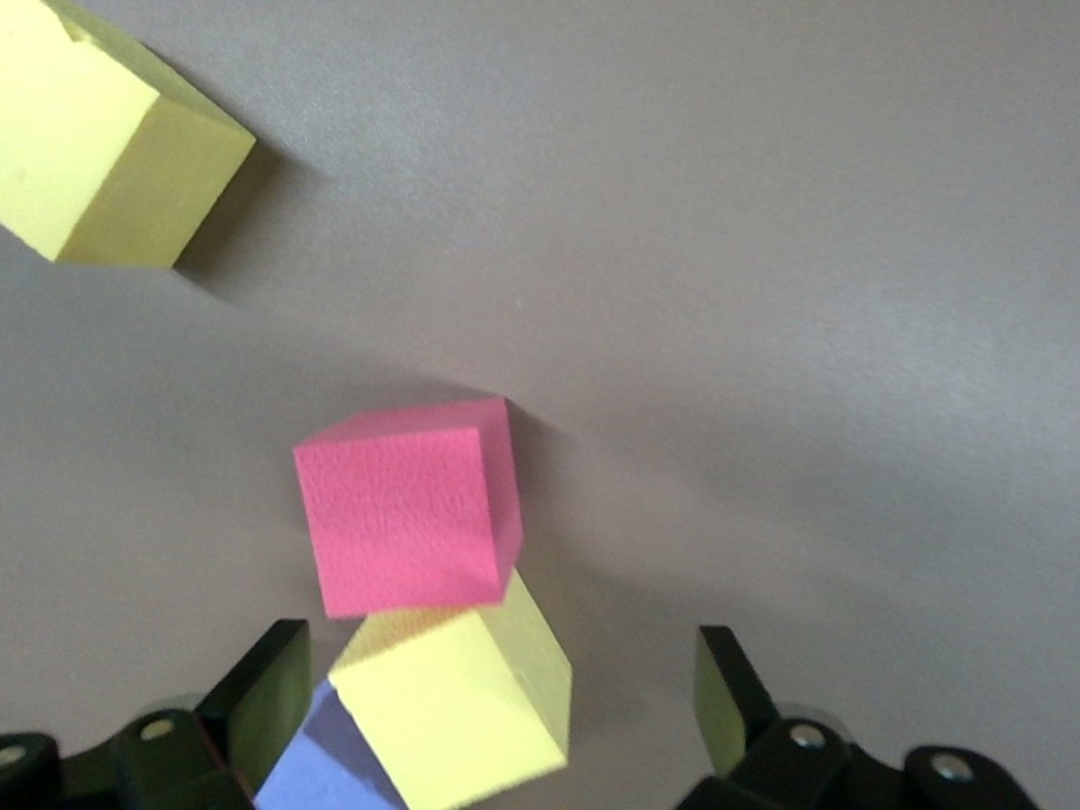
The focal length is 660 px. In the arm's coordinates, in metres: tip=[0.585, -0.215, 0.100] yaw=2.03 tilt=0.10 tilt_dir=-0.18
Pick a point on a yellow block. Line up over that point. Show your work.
Yellow block: at (118, 156)
Going straight down, the gripper lands at: (535, 521)
Gap right in the picture ≈ -0.118 m
Gap up in the picture ≈ 0.133 m
Picture right, in the arm's axes = (cos(yaw), sin(yaw)) = (cos(2.03), sin(2.03)) = (-0.443, 0.896)
Picture up, in the arm's axes = (-sin(yaw), cos(yaw)) = (-0.896, -0.443)
Move = gap right × picture right + gap up × picture up = -0.118 × (-0.443, 0.896) + 0.133 × (-0.896, -0.443) = (-0.067, -0.165) m
New position = tip + move = (0.585, -0.215) + (-0.067, -0.165) = (0.518, -0.380) m
Distance to move = √((-0.067)² + (-0.165)²) = 0.178 m
Already lined up (within 0.02 m)? 0.178 ≥ 0.02, so no
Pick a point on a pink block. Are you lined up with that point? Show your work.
Pink block: at (410, 490)
Going straight down, the gripper lands at: (535, 521)
Gap right in the picture ≈ -0.034 m
Gap up in the picture ≈ 0.030 m
Picture right, in the arm's axes = (cos(yaw), sin(yaw)) = (cos(2.03), sin(2.03)) = (-0.443, 0.896)
Picture up, in the arm's axes = (-sin(yaw), cos(yaw)) = (-0.896, -0.443)
Move = gap right × picture right + gap up × picture up = -0.034 × (-0.443, 0.896) + 0.030 × (-0.896, -0.443) = (-0.012, -0.044) m
New position = tip + move = (0.585, -0.215) + (-0.012, -0.044) = (0.573, -0.259) m
Distance to move = √((-0.012)² + (-0.044)²) = 0.046 m
Lined up (within 0.02 m)? 0.046 ≥ 0.02, so no
